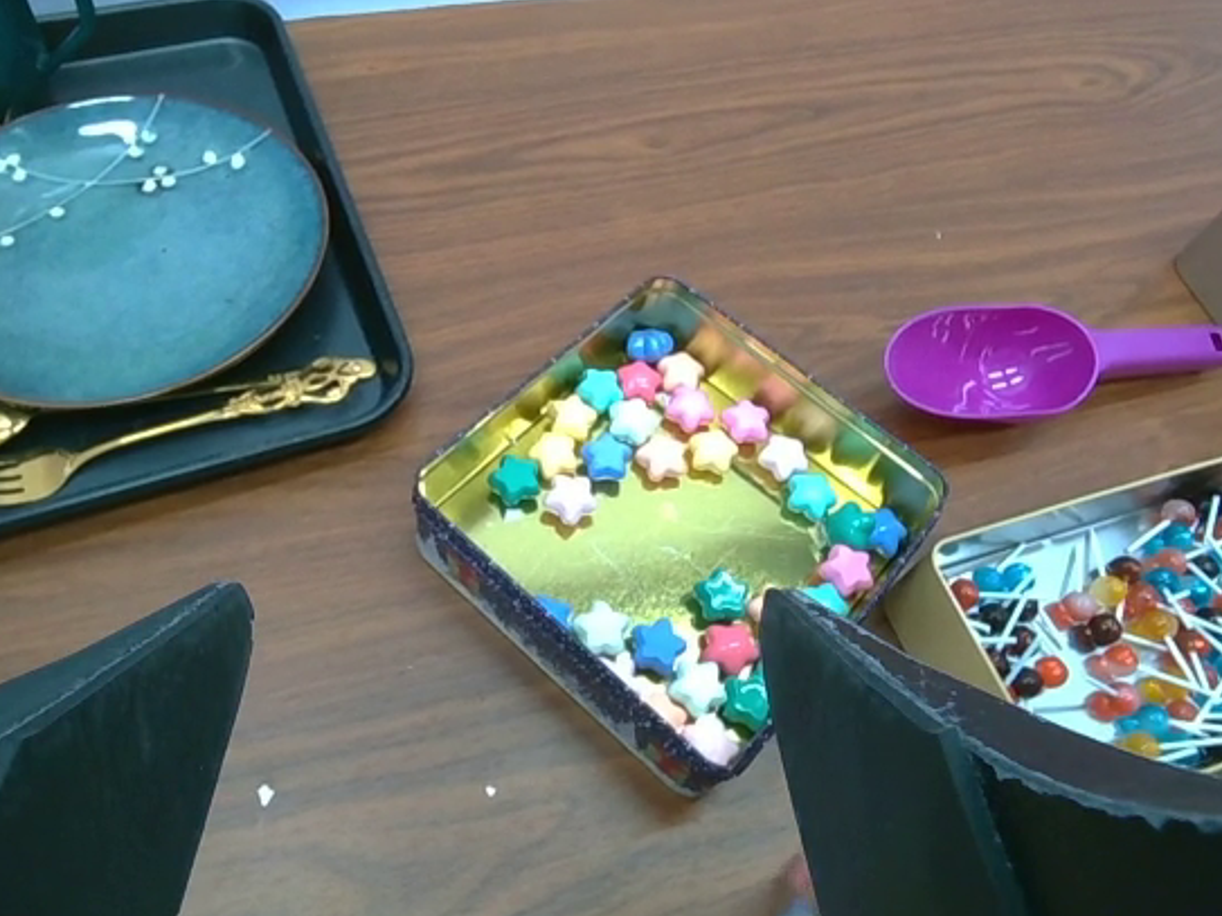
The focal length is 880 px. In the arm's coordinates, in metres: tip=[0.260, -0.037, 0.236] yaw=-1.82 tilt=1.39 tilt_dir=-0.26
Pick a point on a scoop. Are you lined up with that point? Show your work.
Scoop: pixel (971, 363)
Going straight down, the gripper lands at: (484, 824)
Error right in the picture ≈ 0.242 m
Error up in the picture ≈ 0.221 m
Picture right, in the arm's axes = (cos(yaw), sin(yaw)) = (cos(-1.82), sin(-1.82)) = (-0.247, -0.969)
Picture up, in the arm's axes = (-sin(yaw), cos(yaw)) = (0.969, -0.247)
Move = error right * picture right + error up * picture up = 0.242 * (-0.247, -0.969) + 0.221 * (0.969, -0.247) = (0.154, -0.289) m
New position = tip + move = (0.260, -0.037) + (0.154, -0.289) = (0.414, -0.326) m
Length of the move = sqrt(0.154^2 + (-0.289)^2) = 0.327 m
Lined up (within 0.02 m)? 0.327 >= 0.02, so no
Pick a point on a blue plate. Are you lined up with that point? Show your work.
Blue plate: pixel (104, 250)
Going straight down, the gripper lands at: (484, 824)
Error right in the picture ≈ -0.209 m
Error up in the picture ≈ 0.275 m
Picture right, in the arm's axes = (cos(yaw), sin(yaw)) = (cos(-1.82), sin(-1.82)) = (-0.247, -0.969)
Picture up, in the arm's axes = (-sin(yaw), cos(yaw)) = (0.969, -0.247)
Move = error right * picture right + error up * picture up = -0.209 * (-0.247, -0.969) + 0.275 * (0.969, -0.247) = (0.318, 0.135) m
New position = tip + move = (0.260, -0.037) + (0.318, 0.135) = (0.578, 0.098) m
Length of the move = sqrt(0.318^2 + 0.135^2) = 0.345 m
Lined up (within 0.02 m)? 0.345 >= 0.02, so no
